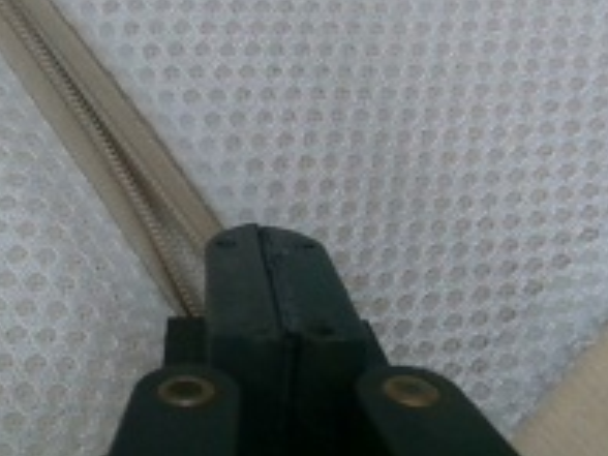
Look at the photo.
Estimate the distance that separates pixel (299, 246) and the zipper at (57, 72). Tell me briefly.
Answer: Estimated: 0.048 meters.
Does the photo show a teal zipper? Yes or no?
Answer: no
